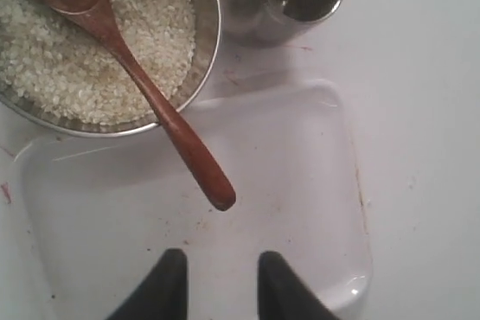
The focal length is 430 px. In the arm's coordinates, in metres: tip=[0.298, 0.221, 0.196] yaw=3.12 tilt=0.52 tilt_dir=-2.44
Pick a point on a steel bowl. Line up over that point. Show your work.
Steel bowl: pixel (202, 69)
Spot straight below the gripper: (109, 222)
Error right in the image ≈ 0.043 m
Error up in the image ≈ 0.098 m
Image right, in the arm's axes = (cos(yaw), sin(yaw)) = (cos(3.12), sin(3.12)) = (-1.000, 0.022)
Image up, in the arm's axes = (-sin(yaw), cos(yaw)) = (-0.022, -1.000)
Move = error right × image right + error up × image up = 0.043 × (-1.000, 0.022) + 0.098 × (-0.022, -1.000) = (-0.045, -0.097) m
Goal = tip + move = (0.298, 0.221) + (-0.045, -0.097) = (0.253, 0.124) m
Length of the move = √((-0.045)² + (-0.097)²) = 0.107 m
Lined up before the move (within 0.02 m)? 0.107 ≥ 0.02, so no
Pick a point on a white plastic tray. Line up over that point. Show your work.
White plastic tray: pixel (304, 214)
Spot straight below the gripper: (109, 222)
Error right in the image ≈ 0.166 m
Error up in the image ≈ 0.004 m
Image right, in the arm's axes = (cos(yaw), sin(yaw)) = (cos(3.12), sin(3.12)) = (-1.000, 0.022)
Image up, in the arm's axes = (-sin(yaw), cos(yaw)) = (-0.022, -1.000)
Move = error right × image right + error up × image up = 0.166 × (-1.000, 0.022) + 0.004 × (-0.022, -1.000) = (-0.166, 0.000) m
Goal = tip + move = (0.298, 0.221) + (-0.166, 0.000) = (0.132, 0.221) m
Length of the move = √((-0.166)² + 0.000²) = 0.166 m
Lined up before the move (within 0.02 m)? 0.166 ≥ 0.02, so no
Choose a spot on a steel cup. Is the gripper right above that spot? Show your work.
Steel cup: pixel (261, 25)
Spot straight below the gripper: (109, 222)
Error right in the image ≈ 0.089 m
Error up in the image ≈ 0.135 m
Image right, in the arm's axes = (cos(yaw), sin(yaw)) = (cos(3.12), sin(3.12)) = (-1.000, 0.022)
Image up, in the arm's axes = (-sin(yaw), cos(yaw)) = (-0.022, -1.000)
Move = error right × image right + error up × image up = 0.089 × (-1.000, 0.022) + 0.135 × (-0.022, -1.000) = (-0.092, -0.133) m
Goal = tip + move = (0.298, 0.221) + (-0.092, -0.133) = (0.206, 0.088) m
Length of the move = √((-0.092)² + (-0.133)²) = 0.162 m
Lined up (within 0.02 m)? 0.162 ≥ 0.02, so no
